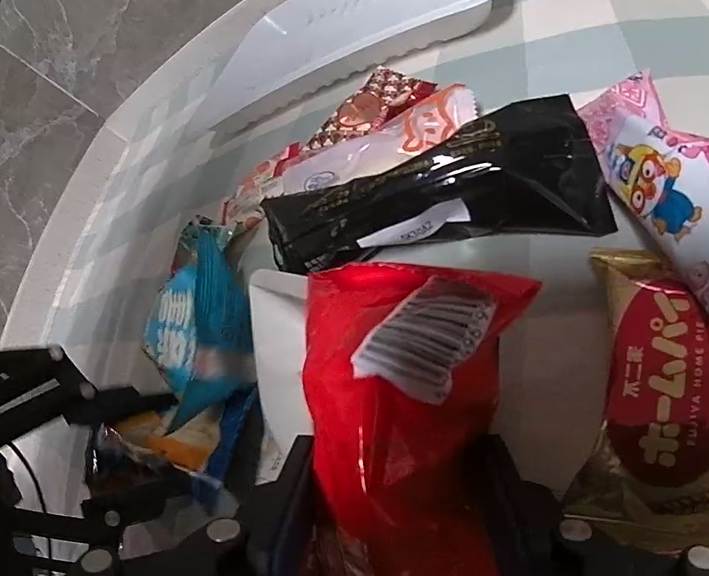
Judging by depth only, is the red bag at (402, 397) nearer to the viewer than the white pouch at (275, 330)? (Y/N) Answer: Y
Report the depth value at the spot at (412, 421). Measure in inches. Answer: The depth is 3.5in.
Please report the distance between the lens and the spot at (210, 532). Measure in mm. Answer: Roughly 73mm from the viewpoint.
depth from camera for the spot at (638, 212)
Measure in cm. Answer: I'd estimate 11.0cm.
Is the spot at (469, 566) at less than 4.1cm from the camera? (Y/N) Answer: N
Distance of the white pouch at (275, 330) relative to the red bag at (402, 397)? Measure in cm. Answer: Around 7.3cm.
